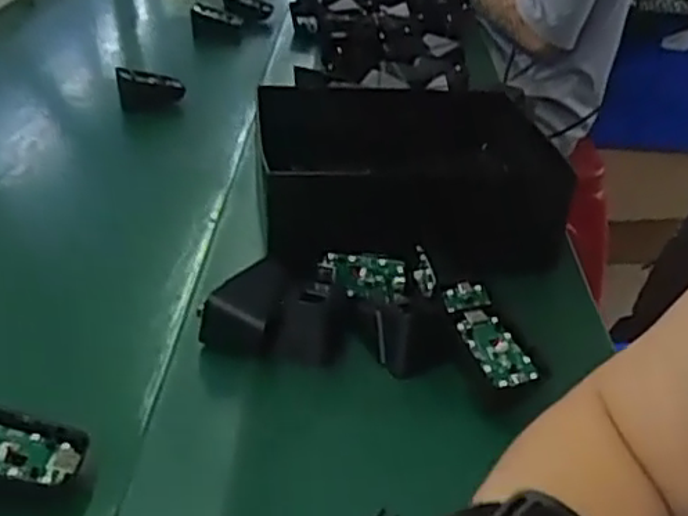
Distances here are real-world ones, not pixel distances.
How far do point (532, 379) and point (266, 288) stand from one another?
0.175 metres

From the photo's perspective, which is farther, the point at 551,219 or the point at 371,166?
the point at 371,166

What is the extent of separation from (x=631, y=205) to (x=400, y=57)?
94.1 centimetres

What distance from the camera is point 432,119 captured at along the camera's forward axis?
728 mm

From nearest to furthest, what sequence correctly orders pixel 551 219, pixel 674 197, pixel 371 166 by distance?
pixel 551 219 < pixel 371 166 < pixel 674 197

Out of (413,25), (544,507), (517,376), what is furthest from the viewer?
(413,25)

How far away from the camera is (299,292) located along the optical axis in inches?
20.95

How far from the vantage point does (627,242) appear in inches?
68.75

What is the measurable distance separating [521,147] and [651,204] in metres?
1.134

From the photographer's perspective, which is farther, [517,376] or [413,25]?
[413,25]

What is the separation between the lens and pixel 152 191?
1310mm

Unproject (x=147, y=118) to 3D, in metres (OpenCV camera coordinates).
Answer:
(-0.201, -0.144, 0.869)

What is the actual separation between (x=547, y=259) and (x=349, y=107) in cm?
21.8

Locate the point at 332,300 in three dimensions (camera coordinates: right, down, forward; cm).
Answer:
(-0.7, 2.8, 52.9)

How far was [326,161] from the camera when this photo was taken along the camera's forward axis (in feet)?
2.311

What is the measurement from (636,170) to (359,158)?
3.692 feet

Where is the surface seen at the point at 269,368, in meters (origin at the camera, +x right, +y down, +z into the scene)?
(-0.046, 0.070, 0.516)

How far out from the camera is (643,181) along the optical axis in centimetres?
168.4

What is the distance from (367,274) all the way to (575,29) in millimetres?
731

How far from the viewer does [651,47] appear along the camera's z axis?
1432 millimetres

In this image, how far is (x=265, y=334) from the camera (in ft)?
1.674

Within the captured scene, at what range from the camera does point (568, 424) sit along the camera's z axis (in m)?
0.339

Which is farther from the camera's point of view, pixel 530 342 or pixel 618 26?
pixel 618 26
